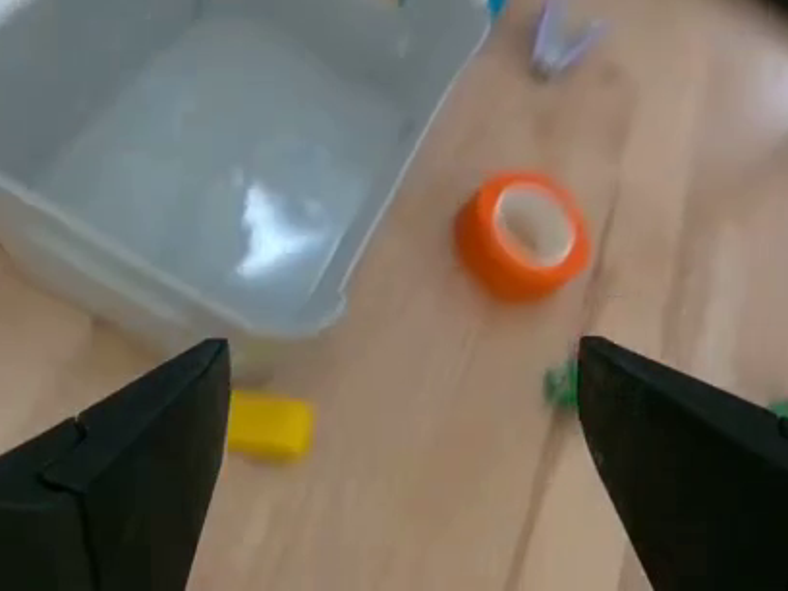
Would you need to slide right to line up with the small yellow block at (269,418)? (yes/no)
no
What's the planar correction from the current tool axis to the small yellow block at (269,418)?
left by 1.4 in; down by 3.0 in
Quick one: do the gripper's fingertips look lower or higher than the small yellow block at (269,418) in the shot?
higher
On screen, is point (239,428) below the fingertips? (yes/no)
yes
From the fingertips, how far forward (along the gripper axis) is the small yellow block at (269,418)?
approximately 3.6 in
